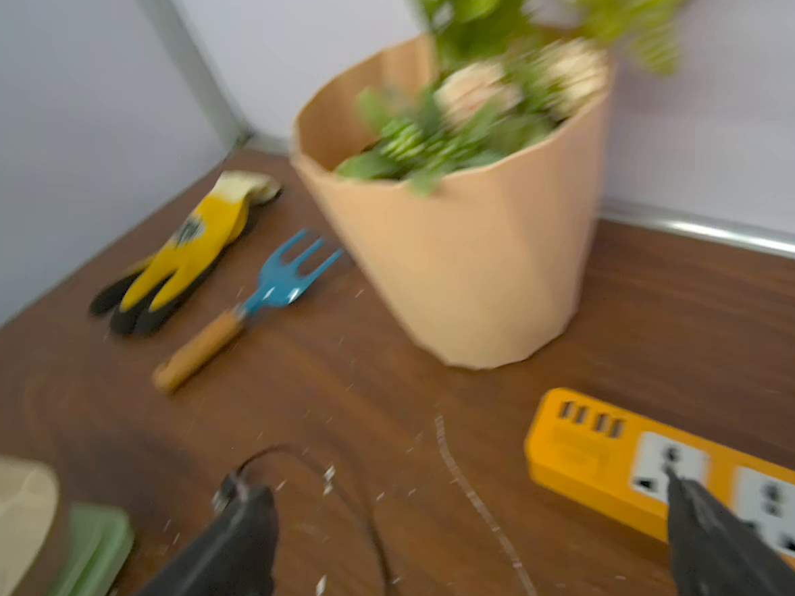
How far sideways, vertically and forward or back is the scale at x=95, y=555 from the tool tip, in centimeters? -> Left: 23.8 cm / down: 20.7 cm / forward: 11.8 cm.
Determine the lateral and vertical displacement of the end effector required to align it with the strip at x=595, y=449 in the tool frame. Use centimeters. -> Right: 8.0 cm / down: 12.8 cm.
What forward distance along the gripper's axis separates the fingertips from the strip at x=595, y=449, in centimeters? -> Roughly 13.1 cm.
